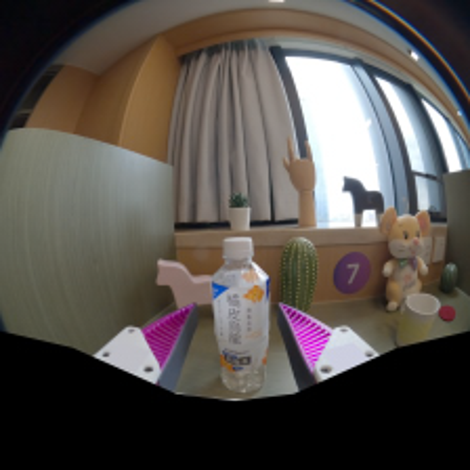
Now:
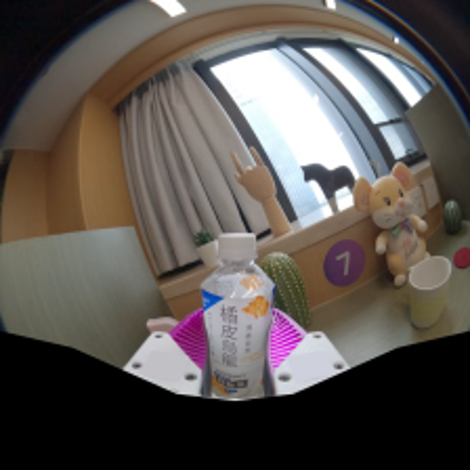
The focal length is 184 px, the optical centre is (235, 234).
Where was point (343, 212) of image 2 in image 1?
[366, 229]
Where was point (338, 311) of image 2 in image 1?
[333, 312]
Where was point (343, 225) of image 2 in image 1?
[362, 240]
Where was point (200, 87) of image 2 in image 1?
[271, 69]
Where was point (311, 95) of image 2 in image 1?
[365, 118]
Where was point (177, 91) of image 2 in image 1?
[248, 64]
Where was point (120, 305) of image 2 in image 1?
[135, 235]
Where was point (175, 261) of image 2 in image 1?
[193, 215]
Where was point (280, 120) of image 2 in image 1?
[331, 129]
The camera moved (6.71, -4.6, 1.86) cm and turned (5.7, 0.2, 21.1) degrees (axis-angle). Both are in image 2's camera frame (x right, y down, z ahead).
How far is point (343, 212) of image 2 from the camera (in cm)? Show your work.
In image 1: (366, 229)
Lens distortion: too large to triangulate
Depth ≈ 37.2 cm
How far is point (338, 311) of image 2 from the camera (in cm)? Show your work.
In image 1: (333, 312)
Lens distortion: too large to triangulate
Depth ≈ 34.1 cm
